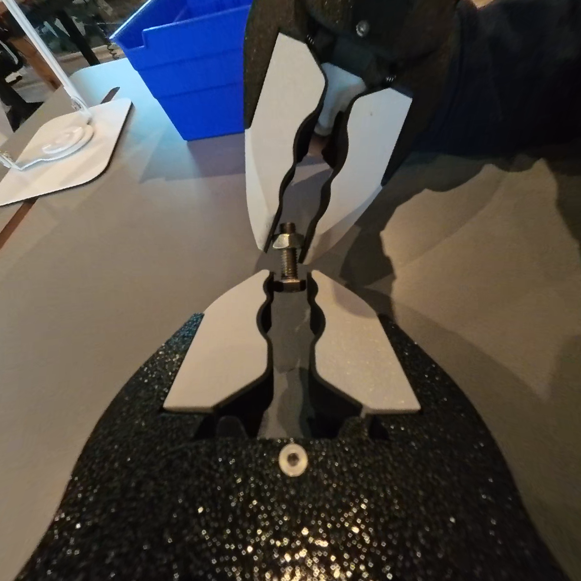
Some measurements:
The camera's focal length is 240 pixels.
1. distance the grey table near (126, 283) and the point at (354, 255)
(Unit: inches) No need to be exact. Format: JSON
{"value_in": 8}
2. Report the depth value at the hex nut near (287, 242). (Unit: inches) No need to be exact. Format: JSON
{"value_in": 5}
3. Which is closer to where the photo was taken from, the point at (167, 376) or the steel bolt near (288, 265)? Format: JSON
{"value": "point at (167, 376)"}
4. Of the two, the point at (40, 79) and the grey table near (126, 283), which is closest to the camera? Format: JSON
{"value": "grey table near (126, 283)"}
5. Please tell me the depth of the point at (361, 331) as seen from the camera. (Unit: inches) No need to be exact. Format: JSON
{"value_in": 3}
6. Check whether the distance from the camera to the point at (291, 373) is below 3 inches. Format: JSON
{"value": false}
